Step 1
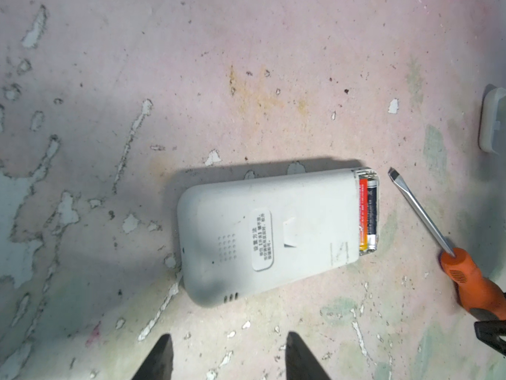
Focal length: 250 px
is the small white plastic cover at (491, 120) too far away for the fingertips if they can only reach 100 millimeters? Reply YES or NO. YES
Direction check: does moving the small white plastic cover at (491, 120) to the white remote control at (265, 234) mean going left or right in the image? Left
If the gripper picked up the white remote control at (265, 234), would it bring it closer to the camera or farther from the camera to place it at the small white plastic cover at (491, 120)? Farther
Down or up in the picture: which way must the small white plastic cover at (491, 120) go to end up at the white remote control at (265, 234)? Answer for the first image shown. Down
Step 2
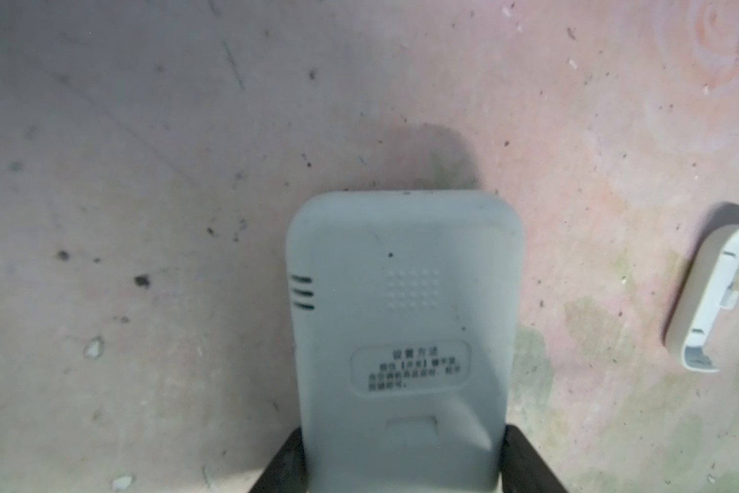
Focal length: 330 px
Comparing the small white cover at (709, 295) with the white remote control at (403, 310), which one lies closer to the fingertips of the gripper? The white remote control
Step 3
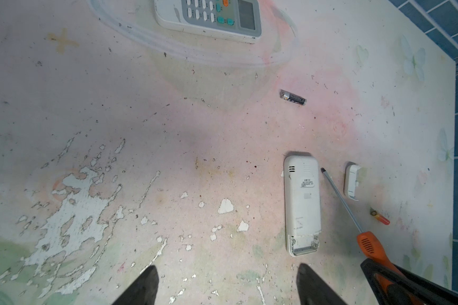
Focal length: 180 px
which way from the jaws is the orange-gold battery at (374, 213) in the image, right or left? Right
